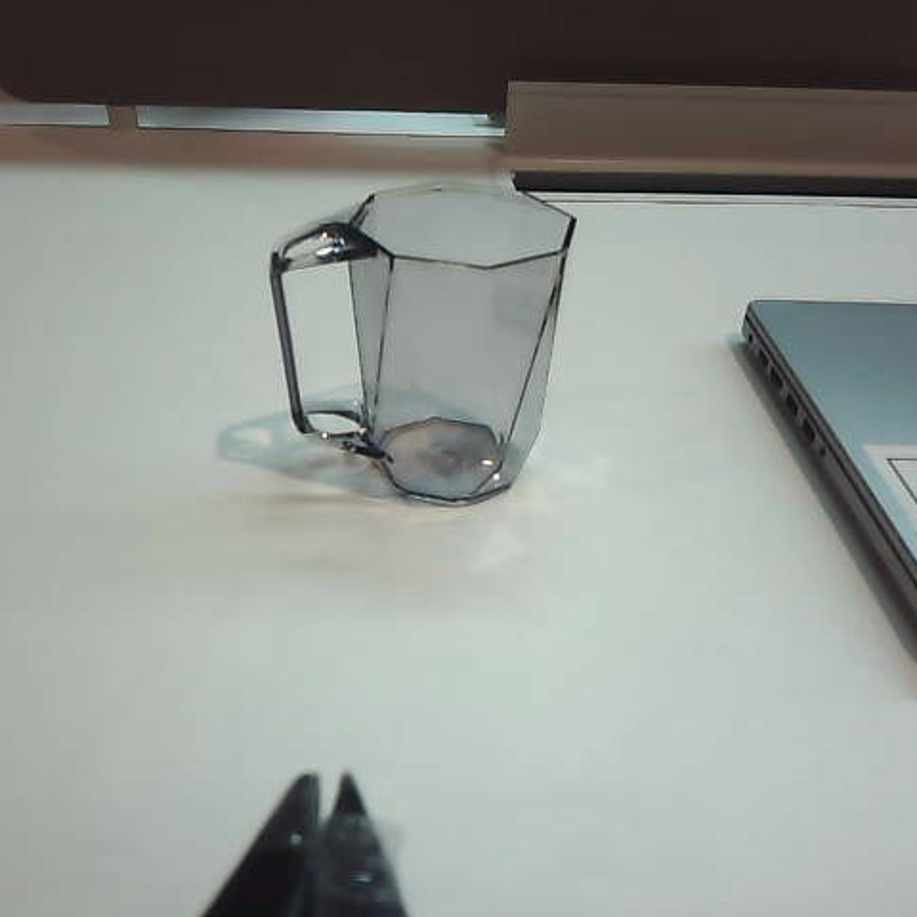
Teleop check — nudging the hand 60 cm forward, would it still be short of the laptop near (889, 390)?
nope

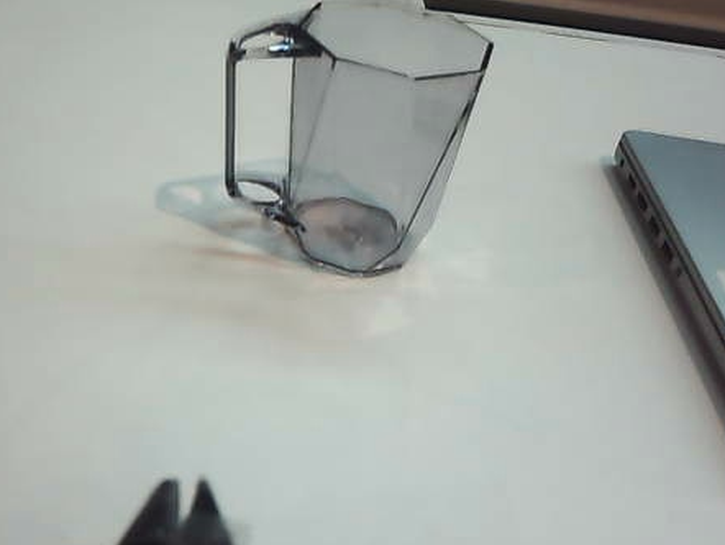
Teleop check — nudging the hand 53 cm forward, would it still be short of the laptop near (697, 192)?
nope

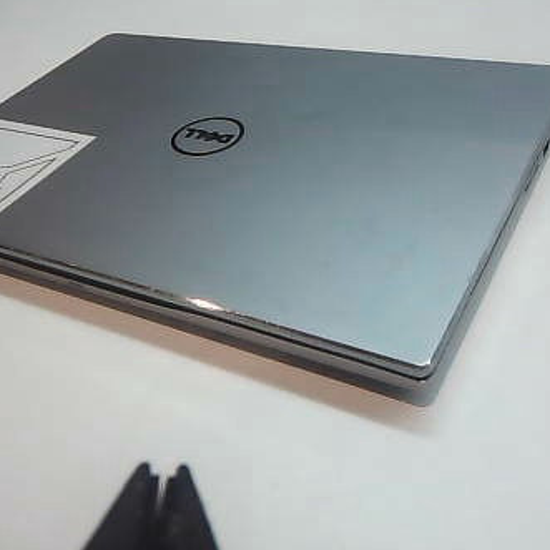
Teleop check — nudging the hand 10 cm forward, would it still be short of the thin silver-grey laptop near (298, 205)?
yep

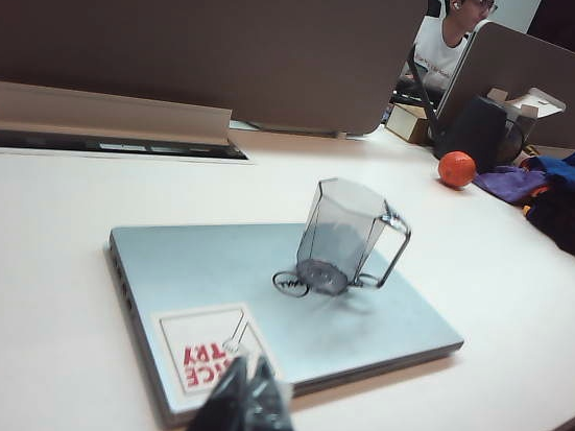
Teleop check — nudging the hand 45 cm forward, would it still be short of the cup near (349, 215)?
nope

